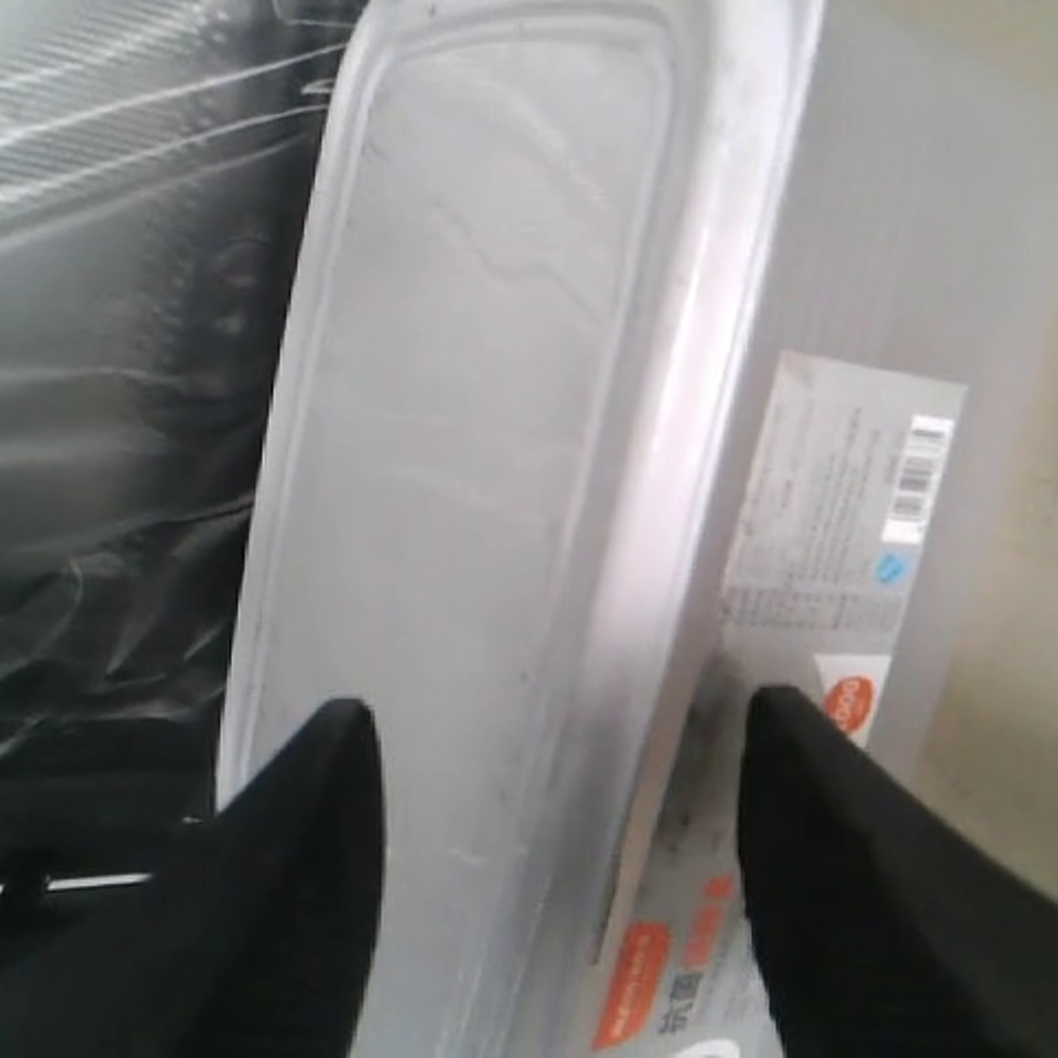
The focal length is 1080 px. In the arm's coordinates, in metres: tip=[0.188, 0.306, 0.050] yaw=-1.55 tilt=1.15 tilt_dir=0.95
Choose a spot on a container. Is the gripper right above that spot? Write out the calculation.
Container: pixel (490, 483)
Going straight down, the gripper lands at: (585, 787)
Gap right in the image: about -0.021 m
Gap up in the image: about 0.038 m
Image right, in the arm's axes = (cos(yaw), sin(yaw)) = (cos(-1.55), sin(-1.55)) = (0.021, -1.000)
Image up, in the arm's axes = (-sin(yaw), cos(yaw)) = (1.000, 0.021)
Move = gap right * image right + gap up * image up = -0.021 * (0.021, -1.000) + 0.038 * (1.000, 0.021) = (0.038, 0.022) m
Target = tip + move = (0.188, 0.306) + (0.038, 0.022) = (0.226, 0.328) m
Length of the move = sqrt(0.038^2 + 0.022^2) = 0.044 m
Lined up (within 0.02 m)? 0.044 >= 0.02, so no
